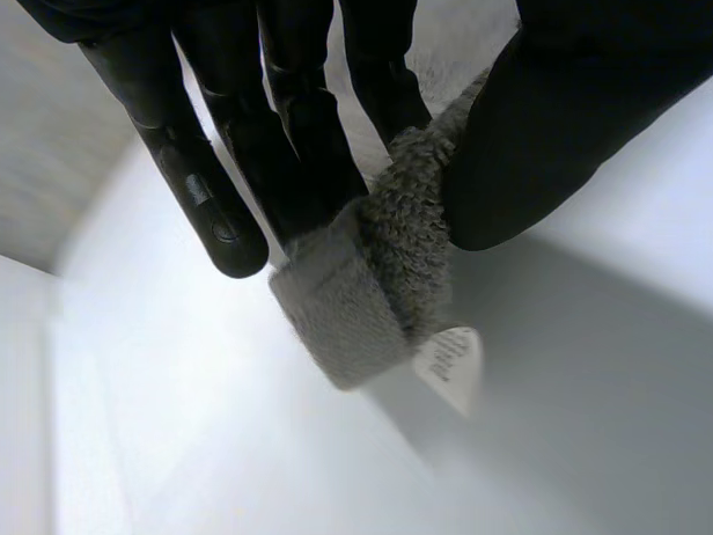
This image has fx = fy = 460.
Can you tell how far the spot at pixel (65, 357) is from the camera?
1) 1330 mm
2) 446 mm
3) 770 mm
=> 2) 446 mm
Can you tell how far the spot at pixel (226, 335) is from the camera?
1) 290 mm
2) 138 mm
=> 1) 290 mm
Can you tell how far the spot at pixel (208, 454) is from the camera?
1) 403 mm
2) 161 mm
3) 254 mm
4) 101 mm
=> 3) 254 mm
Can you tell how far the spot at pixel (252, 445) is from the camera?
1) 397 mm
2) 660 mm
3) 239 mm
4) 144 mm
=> 3) 239 mm
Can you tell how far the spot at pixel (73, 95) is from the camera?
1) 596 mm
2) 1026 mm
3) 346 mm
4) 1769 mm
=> 1) 596 mm
